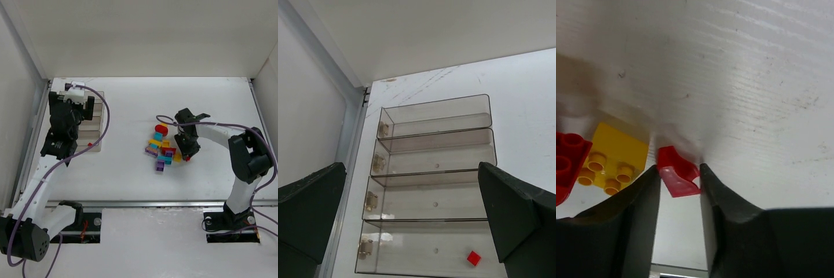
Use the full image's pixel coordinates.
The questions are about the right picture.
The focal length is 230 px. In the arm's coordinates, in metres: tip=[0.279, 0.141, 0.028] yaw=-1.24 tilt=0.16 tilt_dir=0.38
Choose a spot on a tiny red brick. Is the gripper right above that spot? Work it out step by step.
Tiny red brick: pixel (678, 171)
Spot straight below the gripper: (679, 168)
Gap right in the image ≈ 0.000 m
Gap up in the image ≈ 0.007 m
Image right, in the arm's axes = (cos(yaw), sin(yaw)) = (cos(-1.24), sin(-1.24)) = (0.325, -0.946)
Image up, in the arm's axes = (-sin(yaw), cos(yaw)) = (0.946, 0.325)
Move = gap right × image right + gap up × image up = 0.000 × (0.325, -0.946) + 0.007 × (0.946, 0.325) = (0.007, 0.002) m
New position = tip + move = (0.279, 0.141) + (0.007, 0.002) = (0.286, 0.143) m
Length of the move = √(0.007² + 0.002²) = 0.007 m
Lined up (within 0.02 m)? 0.007 < 0.02, so yes
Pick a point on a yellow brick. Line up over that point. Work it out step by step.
Yellow brick: pixel (615, 157)
Spot straight below the gripper: (679, 168)
Gap right in the image ≈ -0.032 m
Gap up in the image ≈ 0.027 m
Image right, in the arm's axes = (cos(yaw), sin(yaw)) = (cos(-1.24), sin(-1.24)) = (0.325, -0.946)
Image up, in the arm's axes = (-sin(yaw), cos(yaw)) = (0.946, 0.325)
Move = gap right × image right + gap up × image up = -0.032 × (0.325, -0.946) + 0.027 × (0.946, 0.325) = (0.015, 0.039) m
New position = tip + move = (0.279, 0.141) + (0.015, 0.039) = (0.294, 0.180) m
Length of the move = √(0.015² + 0.039²) = 0.042 m
Already lined up (within 0.02 m)? 0.042 ≥ 0.02, so no
